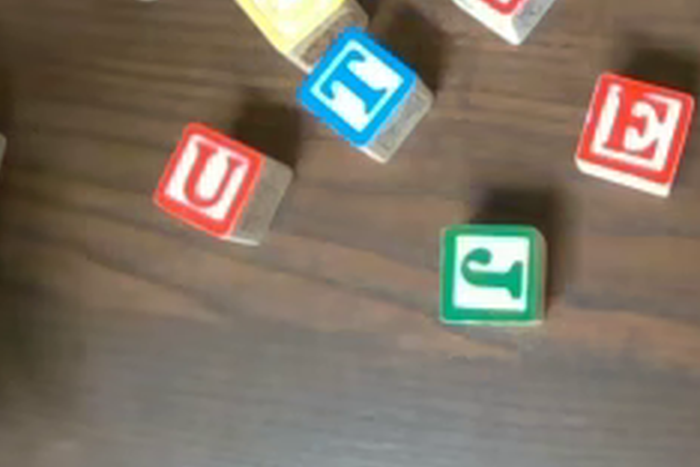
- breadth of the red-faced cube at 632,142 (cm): 3.0
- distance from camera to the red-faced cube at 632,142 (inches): 11.7
